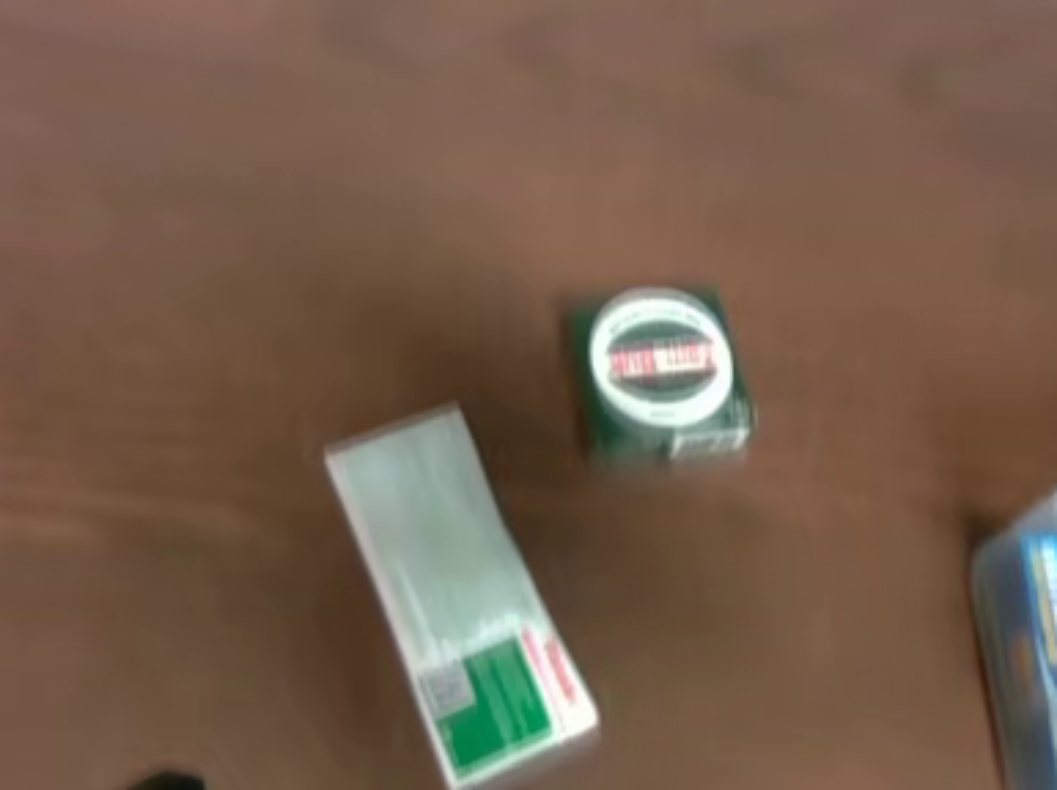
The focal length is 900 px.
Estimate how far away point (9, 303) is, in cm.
33.2
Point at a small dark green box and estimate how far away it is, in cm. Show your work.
Position in the image: (649, 338)
Endpoints: (645, 290), (676, 460)
Size in the image = √((676 - 645)² + (460 - 290)²) = 173 px
True size ≈ 6.8 cm
Distance from the camera = focal length · true size / size in the image = 900 · 6.8 / 173 = 35.4 cm
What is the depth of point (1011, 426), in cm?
39.0
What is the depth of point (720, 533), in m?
0.35
